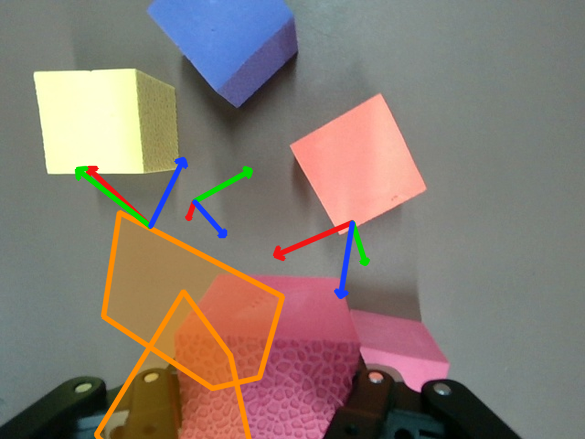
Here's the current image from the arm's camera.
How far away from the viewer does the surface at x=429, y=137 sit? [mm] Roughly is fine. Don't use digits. Two hundred sixty millimetres.
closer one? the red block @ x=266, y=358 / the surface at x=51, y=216 The red block @ x=266, y=358.
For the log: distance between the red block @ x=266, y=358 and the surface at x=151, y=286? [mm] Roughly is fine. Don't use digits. Two hundred twelve millimetres.
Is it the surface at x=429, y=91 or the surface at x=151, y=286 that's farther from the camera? The surface at x=151, y=286.
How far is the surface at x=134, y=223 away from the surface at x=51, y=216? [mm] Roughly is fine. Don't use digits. Seventy millimetres.
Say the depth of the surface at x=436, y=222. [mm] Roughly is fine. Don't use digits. Two hundred seventy-one millimetres.
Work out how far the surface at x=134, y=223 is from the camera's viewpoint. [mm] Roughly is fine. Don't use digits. Two hundred eighty-three millimetres.
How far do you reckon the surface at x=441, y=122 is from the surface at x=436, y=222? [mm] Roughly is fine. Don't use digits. Seventy-five millimetres.
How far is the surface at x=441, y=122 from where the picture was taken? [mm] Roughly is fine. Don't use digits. Two hundred fifty-eight millimetres.
